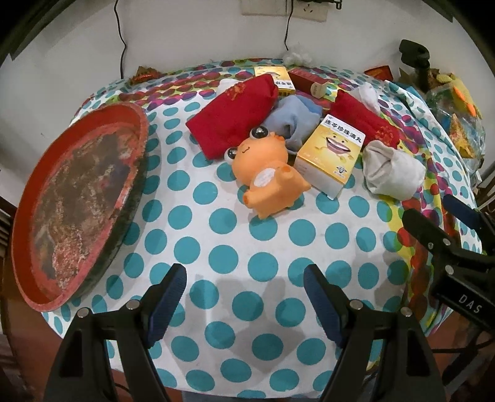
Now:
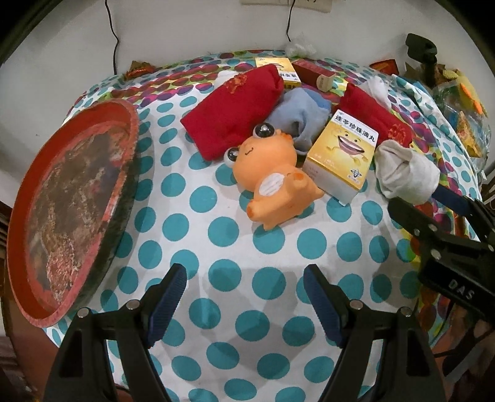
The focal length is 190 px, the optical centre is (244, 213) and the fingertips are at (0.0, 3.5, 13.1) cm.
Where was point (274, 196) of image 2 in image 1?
[266, 186]
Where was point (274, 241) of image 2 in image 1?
[268, 229]
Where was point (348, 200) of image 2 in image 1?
[334, 193]
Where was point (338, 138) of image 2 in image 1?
[326, 139]
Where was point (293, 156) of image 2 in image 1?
[285, 155]
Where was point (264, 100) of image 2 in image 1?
[260, 106]
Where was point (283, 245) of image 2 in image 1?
[276, 233]
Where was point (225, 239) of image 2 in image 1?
[224, 228]
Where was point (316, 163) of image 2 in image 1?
[305, 161]
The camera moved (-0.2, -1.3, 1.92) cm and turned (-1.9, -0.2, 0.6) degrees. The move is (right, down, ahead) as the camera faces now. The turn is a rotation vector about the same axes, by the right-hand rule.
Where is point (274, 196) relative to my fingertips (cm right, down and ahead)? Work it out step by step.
Same point in image 1: (266, 186)
Lens distortion: small
Without the rotation = (266, 186) rotated by (1.9, 0.2, -0.6) degrees = (266, 179)
Parallax in y = 179 - 196 = -17 px
Pixels from centre = 179 - 213 = -34 px
Depth = (focal length * move down - pixels from centre * move ahead) / parallax = (190 * (-1.3) - (-34) * 1.92) / (-17) = (-247 - (-65.28)) / (-17) = -181.72 / (-17) = 10.7 cm
Right of the camera = (x - centre x) * depth / focal length = (274 - 244) * 10.7 / 190 = 1.7 cm
Down from the camera = (y - centre y) * depth / focal length = (196 - 213) * 10.7 / 190 = -1.0 cm
Offset = (right, down, depth) - fingertips = (1.7, -1.0, 10.7) - (0.0, 3.5, 13.1) = (1.7, -4.5, -2.4) cm
If I closed now, would that point be between the fingertips? no
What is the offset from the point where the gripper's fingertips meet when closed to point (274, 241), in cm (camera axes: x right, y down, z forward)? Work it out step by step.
Same point in image 1: (268, 229)
Lens distortion: small
Without the rotation = (268, 229) rotated by (1.9, 0.2, -0.6) degrees = (269, 222)
Parallax in y = 222 - 241 = -19 px
Pixels from centre = 222 - 213 = 9 px
Depth = (focal length * move down - pixels from centre * move ahead) / parallax = (190 * (-1.3) - 9 * 1.92) / (-19) = (-247 - 17.28) / (-19) = -264.28 / (-19) = 13.9 cm
Right of the camera = (x - centre x) * depth / focal length = (274 - 244) * 13.9 / 190 = 2.2 cm
Down from the camera = (y - centre y) * depth / focal length = (241 - 213) * 13.9 / 190 = 2.0 cm
Offset = (right, down, depth) - fingertips = (2.2, 2.0, 13.9) - (0.0, 3.5, 13.1) = (2.2, -1.5, 0.8) cm
If I closed now, would that point be between the fingertips? maybe
